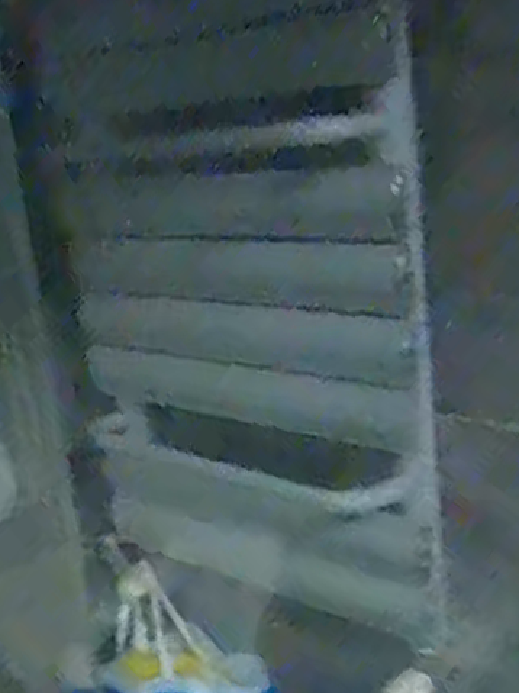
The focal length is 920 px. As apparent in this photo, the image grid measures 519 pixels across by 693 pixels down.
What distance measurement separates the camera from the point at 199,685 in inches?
43.59

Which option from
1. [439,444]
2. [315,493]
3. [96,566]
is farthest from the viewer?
[96,566]

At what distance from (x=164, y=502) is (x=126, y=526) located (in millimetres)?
75

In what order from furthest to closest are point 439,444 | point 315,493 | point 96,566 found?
point 96,566 > point 315,493 > point 439,444

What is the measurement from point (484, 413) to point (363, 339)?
0.413 ft

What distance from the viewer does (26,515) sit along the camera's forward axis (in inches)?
43.68

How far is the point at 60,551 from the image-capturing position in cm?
111.1

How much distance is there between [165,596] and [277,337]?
0.405 metres

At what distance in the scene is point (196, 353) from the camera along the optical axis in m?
0.944

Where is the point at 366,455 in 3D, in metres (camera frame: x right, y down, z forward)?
(0.102, 0.105, 0.880)

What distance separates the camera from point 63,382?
1039 mm

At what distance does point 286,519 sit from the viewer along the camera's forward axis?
37.64 inches

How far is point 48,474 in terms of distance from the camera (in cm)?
110.1

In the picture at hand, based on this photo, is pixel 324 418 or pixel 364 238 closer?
pixel 364 238

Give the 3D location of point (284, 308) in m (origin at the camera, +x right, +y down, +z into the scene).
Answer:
(0.024, -0.036, 0.863)

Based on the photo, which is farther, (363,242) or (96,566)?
(96,566)

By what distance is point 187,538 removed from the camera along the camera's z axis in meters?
1.055

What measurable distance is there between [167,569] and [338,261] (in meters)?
0.489

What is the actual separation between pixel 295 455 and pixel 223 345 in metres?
0.132

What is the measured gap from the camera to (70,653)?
1.119 metres

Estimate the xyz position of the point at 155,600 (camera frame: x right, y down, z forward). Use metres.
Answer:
(-0.126, 0.310, 1.109)

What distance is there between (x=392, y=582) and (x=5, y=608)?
0.492 m

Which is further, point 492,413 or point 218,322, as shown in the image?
point 218,322
